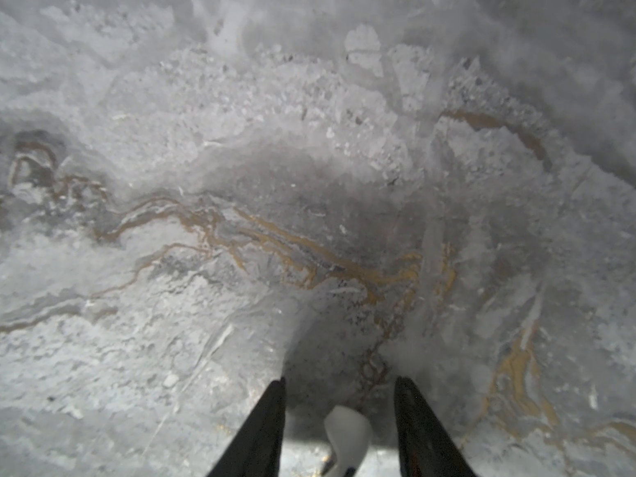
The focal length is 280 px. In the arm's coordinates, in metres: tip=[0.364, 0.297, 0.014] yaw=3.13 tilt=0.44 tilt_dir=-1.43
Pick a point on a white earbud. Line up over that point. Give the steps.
White earbud: pixel (347, 426)
Where the gripper would land: (337, 388)
Error right in the image ≈ 0.004 m
Error up in the image ≈ -0.010 m
Image right, in the arm's axes = (cos(yaw), sin(yaw)) = (cos(3.13), sin(3.13)) = (-1.000, 0.012)
Image up, in the arm's axes = (-sin(yaw), cos(yaw)) = (-0.012, -1.000)
Move = error right * image right + error up * image up = 0.004 * (-1.000, 0.012) + (-0.010) * (-0.012, -1.000) = (-0.004, 0.010) m
Target = tip + move = (0.364, 0.297) + (-0.004, 0.010) = (0.360, 0.307) m
Length of the move = sqrt((-0.004)^2 + 0.010^2) = 0.011 m
Lined up before the move (within 0.02 m)? 0.011 < 0.02, so yes
